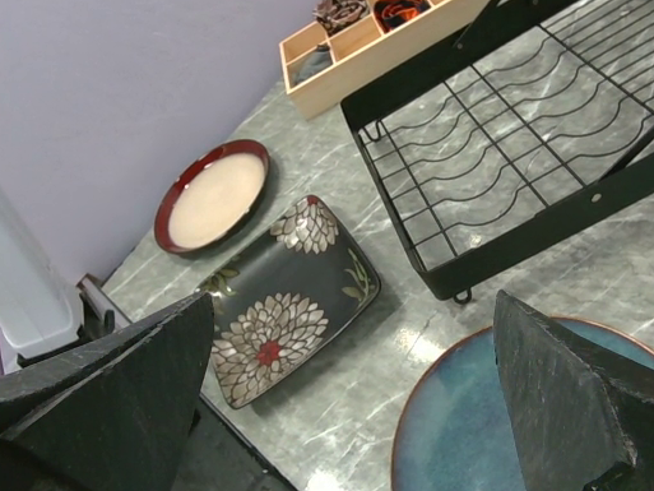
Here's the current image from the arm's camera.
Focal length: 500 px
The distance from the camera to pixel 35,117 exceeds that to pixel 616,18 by 0.162 metres.
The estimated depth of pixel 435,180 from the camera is 0.537 metres.
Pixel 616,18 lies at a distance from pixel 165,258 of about 0.654 metres.
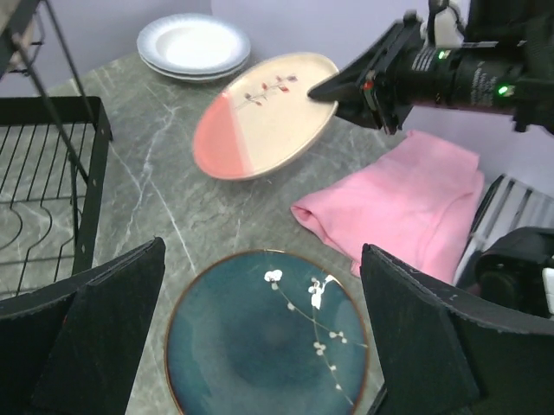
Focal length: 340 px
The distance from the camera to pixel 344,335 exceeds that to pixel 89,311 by 0.288 metres.
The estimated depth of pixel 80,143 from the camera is 0.518 metres.
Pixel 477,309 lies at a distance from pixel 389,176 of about 0.472 metres.
